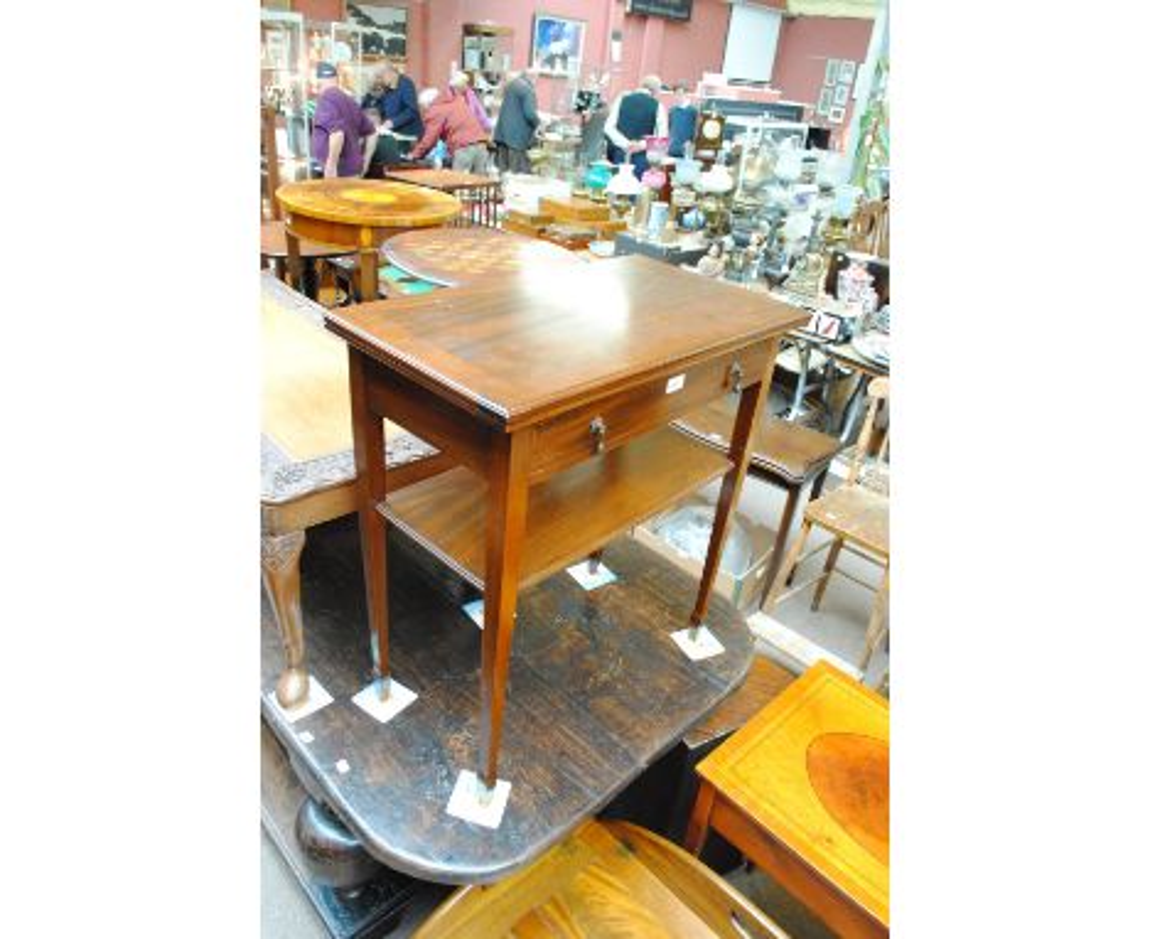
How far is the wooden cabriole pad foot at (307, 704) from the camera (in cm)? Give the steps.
Edge pixels: (273, 709), (325, 688)
True size ≈ 10.9 cm
Size in the image = √((325 − 273)² + (709 − 688)²) = 56 px
Focal length ≈ 740 px
Depth = focal length × true size / size in the image = 740 × 10.9 / 56 = 144.0 cm
